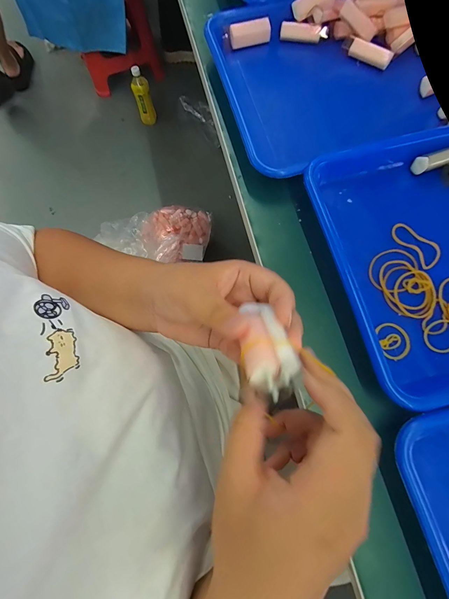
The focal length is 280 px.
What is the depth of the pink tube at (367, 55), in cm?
33.8
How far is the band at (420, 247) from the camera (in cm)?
27.3
